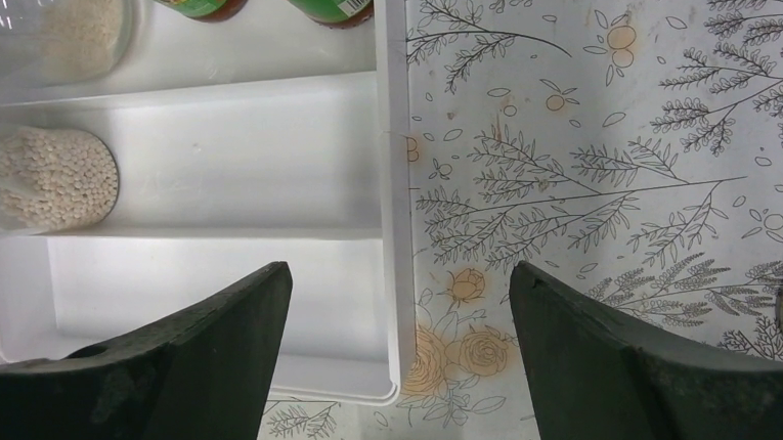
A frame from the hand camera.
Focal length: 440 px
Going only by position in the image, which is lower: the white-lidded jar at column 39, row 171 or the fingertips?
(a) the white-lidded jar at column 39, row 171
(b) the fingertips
b
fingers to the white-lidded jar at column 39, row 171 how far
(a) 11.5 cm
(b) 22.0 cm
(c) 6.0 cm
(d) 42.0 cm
b
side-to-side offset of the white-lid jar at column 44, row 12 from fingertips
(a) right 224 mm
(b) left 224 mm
b
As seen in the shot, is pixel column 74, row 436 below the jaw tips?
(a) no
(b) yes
b
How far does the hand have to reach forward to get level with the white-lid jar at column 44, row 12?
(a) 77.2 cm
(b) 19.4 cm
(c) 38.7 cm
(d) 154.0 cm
b
